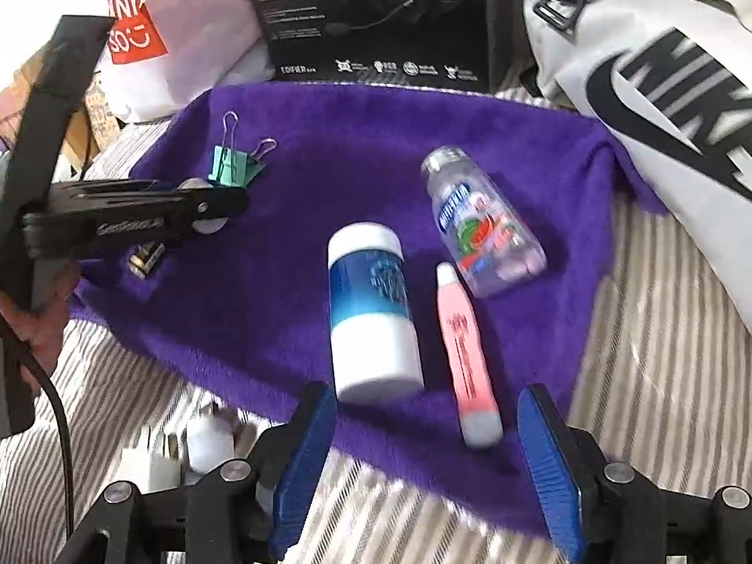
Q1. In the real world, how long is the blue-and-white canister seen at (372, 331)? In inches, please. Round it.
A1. 3 in

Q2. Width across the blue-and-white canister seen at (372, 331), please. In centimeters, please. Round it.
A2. 3 cm

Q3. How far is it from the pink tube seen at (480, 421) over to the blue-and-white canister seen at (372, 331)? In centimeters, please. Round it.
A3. 6 cm

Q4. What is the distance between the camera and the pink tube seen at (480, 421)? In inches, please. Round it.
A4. 6 in

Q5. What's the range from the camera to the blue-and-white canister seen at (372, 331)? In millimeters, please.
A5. 158 mm

